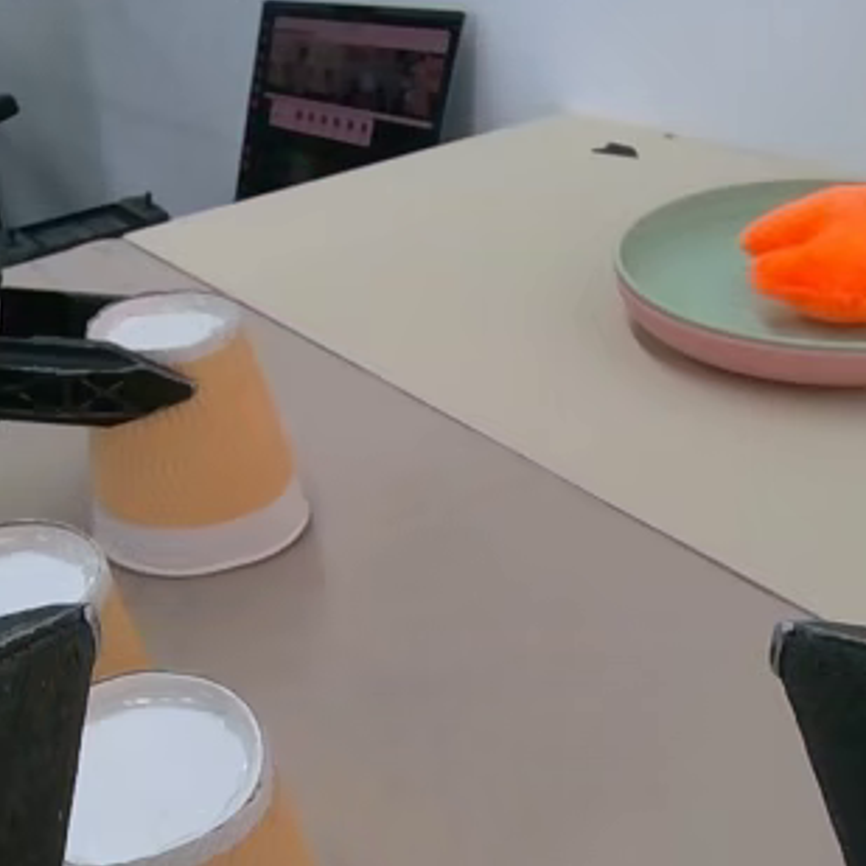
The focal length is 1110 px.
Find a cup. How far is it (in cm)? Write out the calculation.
Position in the image: (197, 489)
Endpoints: (145, 298), (213, 570)
Span in the image = √((213 - 145)² + (570 - 298)²) = 280 px
Real span ≈ 9.9 cm
Distance = focal length · real span / span in the image = 1110 · 9.9 / 280 = 39.2 cm
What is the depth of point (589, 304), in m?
0.596
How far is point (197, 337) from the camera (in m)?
0.373
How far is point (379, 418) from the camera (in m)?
0.506
